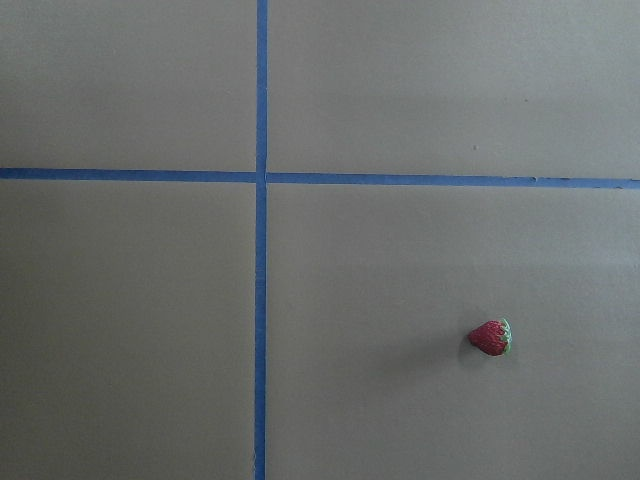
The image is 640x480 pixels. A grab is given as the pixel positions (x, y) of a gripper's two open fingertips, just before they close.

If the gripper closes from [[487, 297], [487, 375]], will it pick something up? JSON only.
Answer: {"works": true}

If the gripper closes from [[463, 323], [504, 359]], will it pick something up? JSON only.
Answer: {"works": true}

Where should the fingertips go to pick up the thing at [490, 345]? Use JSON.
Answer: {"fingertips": [[478, 362], [494, 307]]}

